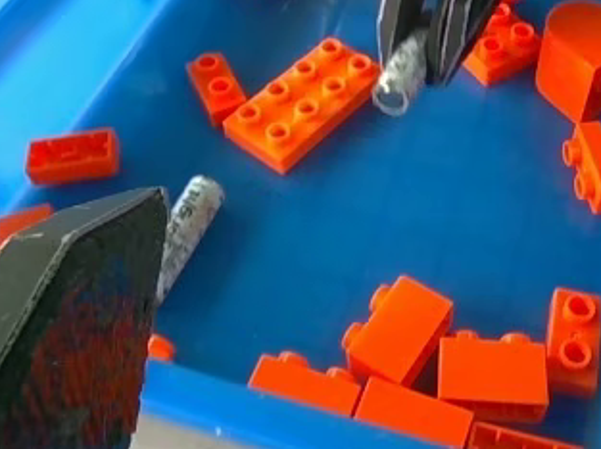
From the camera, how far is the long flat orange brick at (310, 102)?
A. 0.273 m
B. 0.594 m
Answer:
A. 0.273 m
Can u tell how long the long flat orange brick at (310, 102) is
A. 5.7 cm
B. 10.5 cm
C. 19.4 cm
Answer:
A. 5.7 cm
